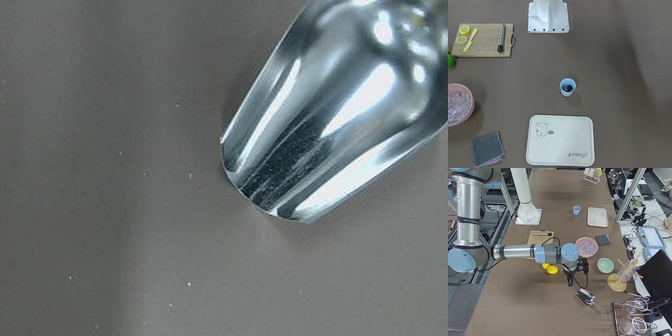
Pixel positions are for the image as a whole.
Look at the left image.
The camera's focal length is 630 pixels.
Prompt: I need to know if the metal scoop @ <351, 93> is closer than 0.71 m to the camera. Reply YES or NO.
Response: YES

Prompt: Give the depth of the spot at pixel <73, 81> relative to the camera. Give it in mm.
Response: about 373 mm

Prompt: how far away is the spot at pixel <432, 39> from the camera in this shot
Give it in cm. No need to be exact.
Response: about 35 cm

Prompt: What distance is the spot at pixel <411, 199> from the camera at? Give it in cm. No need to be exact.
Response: about 38 cm

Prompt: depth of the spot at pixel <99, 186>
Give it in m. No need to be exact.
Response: about 0.37 m

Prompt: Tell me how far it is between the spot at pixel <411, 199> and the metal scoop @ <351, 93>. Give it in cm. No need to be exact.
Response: about 8 cm

